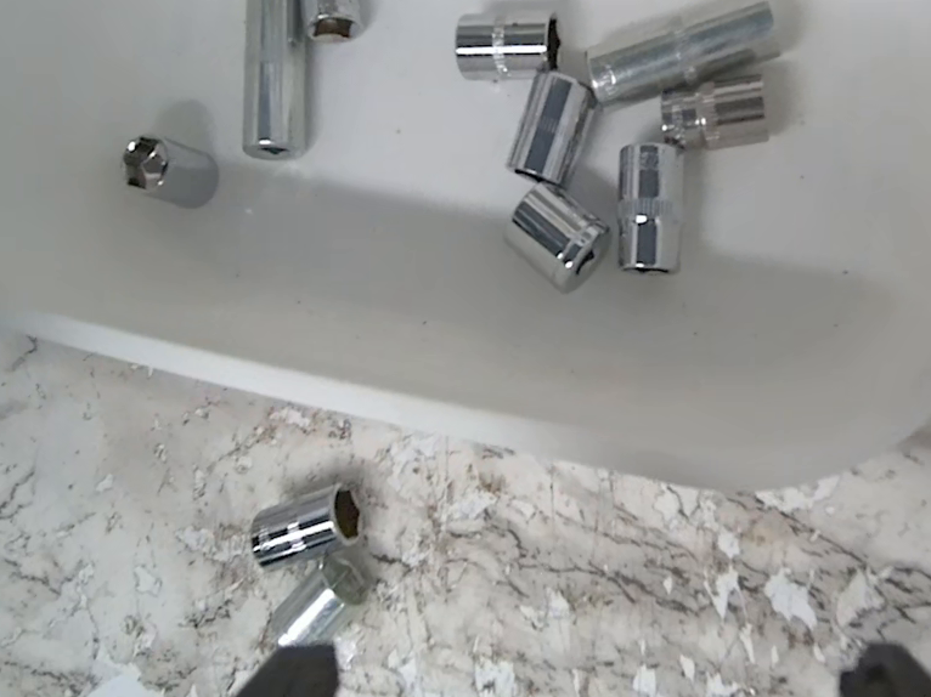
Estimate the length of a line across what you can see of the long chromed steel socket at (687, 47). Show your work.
Physical size ≈ 4.7 cm
Edge pixels: (590, 77), (774, 22)
Size in the image = √((774 − 590)² + (77 − 22)²) = 192 px
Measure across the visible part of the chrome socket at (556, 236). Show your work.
Physical size ≈ 2.3 cm
Edge pixels: (517, 207), (592, 264)
Size in the image = √((592 − 517)² + (264 − 207)²) = 94 px
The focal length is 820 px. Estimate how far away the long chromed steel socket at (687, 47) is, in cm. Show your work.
Distance from the camera = focal length × physical size ÷ size in the image = 820 × 4.7 ÷ 192 = 20.1 cm
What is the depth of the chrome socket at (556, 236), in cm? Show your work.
Distance from the camera = focal length × physical size ÷ size in the image = 820 × 2.3 ÷ 94 = 20.1 cm
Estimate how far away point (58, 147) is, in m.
0.225
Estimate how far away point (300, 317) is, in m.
0.232
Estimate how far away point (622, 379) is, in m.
0.206
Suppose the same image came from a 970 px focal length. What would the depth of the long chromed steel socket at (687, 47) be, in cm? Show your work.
Distance from the camera = focal length × physical size ÷ size in the image = 970 × 4.7 ÷ 192 = 23.7 cm
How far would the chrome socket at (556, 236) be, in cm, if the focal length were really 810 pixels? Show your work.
Distance from the camera = focal length × physical size ÷ size in the image = 810 × 2.3 ÷ 94 = 19.8 cm
